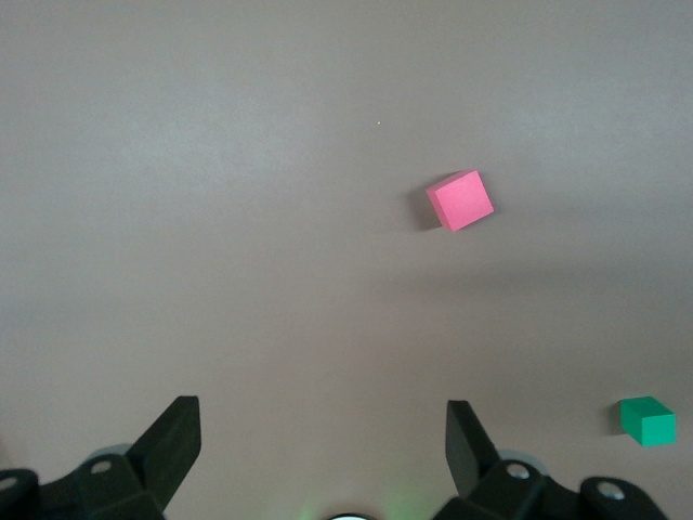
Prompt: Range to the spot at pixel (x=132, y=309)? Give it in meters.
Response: 0.625 meters

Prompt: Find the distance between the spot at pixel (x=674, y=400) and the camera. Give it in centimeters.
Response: 66.4 centimeters

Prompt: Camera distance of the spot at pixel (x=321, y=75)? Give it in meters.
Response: 0.557 meters

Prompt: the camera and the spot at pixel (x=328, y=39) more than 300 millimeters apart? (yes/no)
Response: yes

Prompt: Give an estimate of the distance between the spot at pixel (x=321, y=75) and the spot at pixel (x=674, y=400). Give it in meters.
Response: 0.734 meters

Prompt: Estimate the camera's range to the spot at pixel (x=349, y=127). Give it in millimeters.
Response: 571 millimeters

